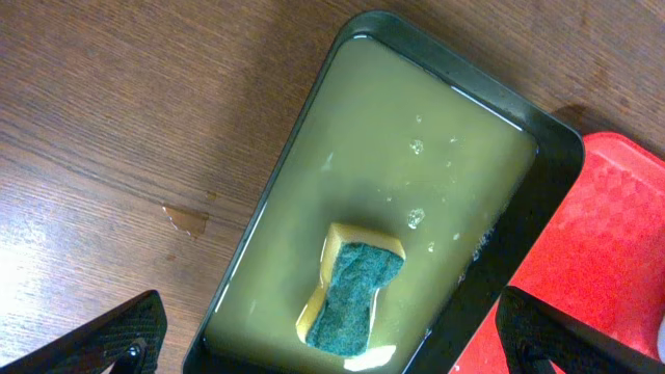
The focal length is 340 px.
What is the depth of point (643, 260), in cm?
31.2
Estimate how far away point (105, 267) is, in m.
0.23
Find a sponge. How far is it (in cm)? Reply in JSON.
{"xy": [364, 256], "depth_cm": 23.1}
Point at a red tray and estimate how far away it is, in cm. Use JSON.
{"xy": [592, 269], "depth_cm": 30.5}
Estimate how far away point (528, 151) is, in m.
0.26
